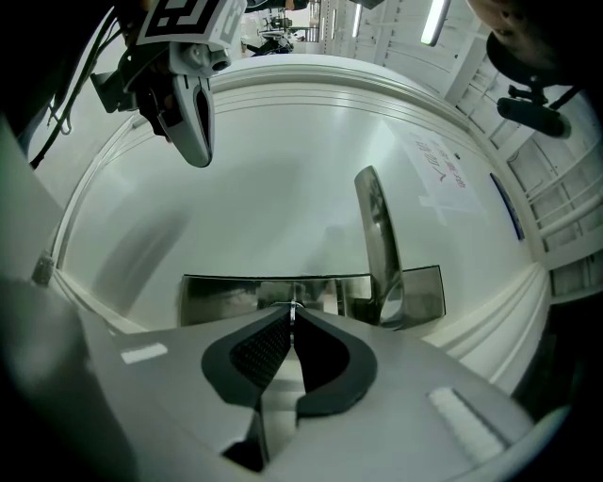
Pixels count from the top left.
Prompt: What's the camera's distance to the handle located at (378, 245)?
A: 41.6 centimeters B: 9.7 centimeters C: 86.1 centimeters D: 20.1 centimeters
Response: B

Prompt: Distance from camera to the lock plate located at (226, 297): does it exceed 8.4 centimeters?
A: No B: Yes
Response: B

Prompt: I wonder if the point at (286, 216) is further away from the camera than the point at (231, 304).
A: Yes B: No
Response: A

